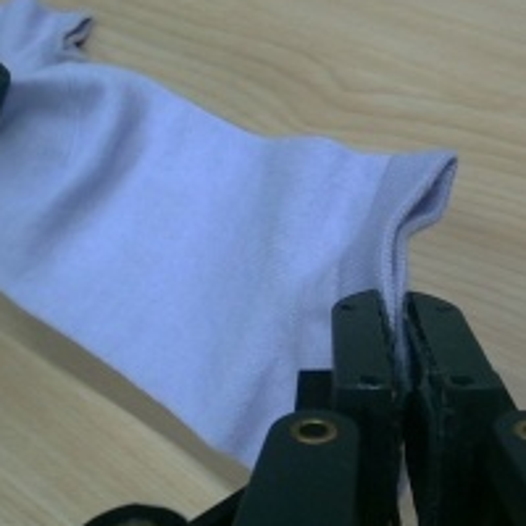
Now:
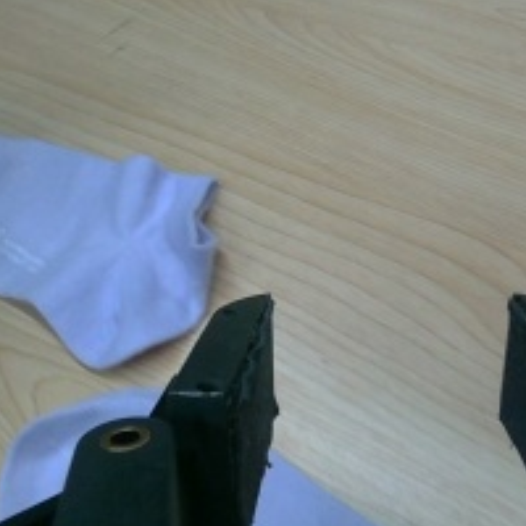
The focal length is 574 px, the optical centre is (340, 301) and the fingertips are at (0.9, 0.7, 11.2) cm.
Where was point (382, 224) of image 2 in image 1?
[224, 45]
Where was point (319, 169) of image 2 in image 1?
[180, 8]
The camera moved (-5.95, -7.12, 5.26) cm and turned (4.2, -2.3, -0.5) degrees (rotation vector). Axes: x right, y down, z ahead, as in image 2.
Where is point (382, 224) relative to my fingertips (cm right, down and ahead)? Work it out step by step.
In image 1: (224, 45)
Lens distortion: small
With the camera's turn undone = (224, 45) rotated by (-4.2, 2.3, 0.5) degrees = (253, 95)
Disparity in x = 253 - 382 = -129 px
Pixels from centre = 253 - 340 = -87 px
Depth = (focal length · move right - pixels from centre · move ahead) / disparity = (574 · (-5.95) - (-87) · 5.26) / (-129) = (-3415.3 - (-457.62)) / (-129) = -2957.68 / (-129) = 22.9 cm
Right of the camera = (x - centre x) · depth / focal length = (382 - 340) · 22.9 / 574 = 1.7 cm
Down from the camera = (y - centre y) · depth / focal length = (224 - 301) · 22.9 / 574 = -3.1 cm
Offset = (right, down, depth) - fingertips = (1.7, -3.1, 22.9) - (0.9, 0.7, 11.2) = (0.8, -3.8, 11.7) cm
If I closed now, would that point be between the fingertips? no
